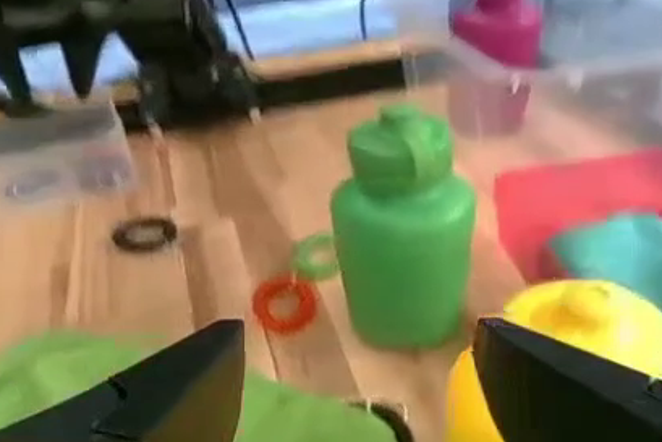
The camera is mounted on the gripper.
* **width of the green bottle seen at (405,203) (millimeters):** 73
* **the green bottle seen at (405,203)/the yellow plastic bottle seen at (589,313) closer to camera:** yellow plastic bottle
